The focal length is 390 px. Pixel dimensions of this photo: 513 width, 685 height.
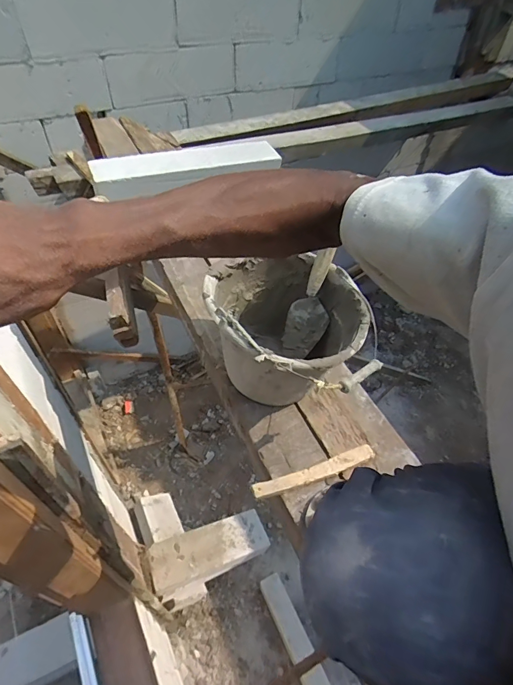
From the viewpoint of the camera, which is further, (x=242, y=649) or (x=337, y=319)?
(x=242, y=649)

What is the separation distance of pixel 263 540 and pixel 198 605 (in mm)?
565

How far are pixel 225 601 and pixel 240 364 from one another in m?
2.10

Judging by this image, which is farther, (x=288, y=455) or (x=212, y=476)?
(x=212, y=476)

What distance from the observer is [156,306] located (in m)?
1.53

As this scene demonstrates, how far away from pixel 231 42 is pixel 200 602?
3.03 m

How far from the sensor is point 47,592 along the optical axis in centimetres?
92.7

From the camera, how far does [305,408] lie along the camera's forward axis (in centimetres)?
78.2

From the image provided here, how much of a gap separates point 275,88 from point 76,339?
6.449ft

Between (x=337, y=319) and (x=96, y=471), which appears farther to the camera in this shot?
(x=96, y=471)

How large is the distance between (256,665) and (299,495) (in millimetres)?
2011

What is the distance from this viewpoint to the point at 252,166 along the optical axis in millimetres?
1000

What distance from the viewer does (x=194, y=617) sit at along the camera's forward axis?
217.3cm

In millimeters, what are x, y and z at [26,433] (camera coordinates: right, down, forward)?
(-492, 196, 844)

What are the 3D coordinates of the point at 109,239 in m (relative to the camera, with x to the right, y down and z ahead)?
(-0.104, -0.073, 0.279)

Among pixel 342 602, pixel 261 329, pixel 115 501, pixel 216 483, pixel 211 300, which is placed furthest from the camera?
pixel 216 483

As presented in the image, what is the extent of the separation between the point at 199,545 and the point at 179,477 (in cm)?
78.3

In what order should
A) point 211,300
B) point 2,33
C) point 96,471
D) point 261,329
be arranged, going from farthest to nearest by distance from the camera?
point 96,471 → point 2,33 → point 261,329 → point 211,300

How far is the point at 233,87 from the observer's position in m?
2.13

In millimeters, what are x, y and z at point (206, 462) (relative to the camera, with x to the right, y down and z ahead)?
(-350, 833, 2745)

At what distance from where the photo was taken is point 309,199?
33.4 centimetres

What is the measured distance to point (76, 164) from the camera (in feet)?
4.81

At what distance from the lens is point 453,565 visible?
23.4 centimetres
